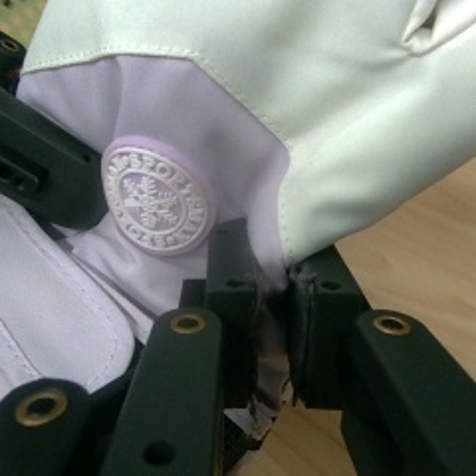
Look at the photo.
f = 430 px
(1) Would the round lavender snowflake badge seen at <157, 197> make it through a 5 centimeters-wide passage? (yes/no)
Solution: Yes
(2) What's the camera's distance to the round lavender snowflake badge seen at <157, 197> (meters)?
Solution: 0.087 meters
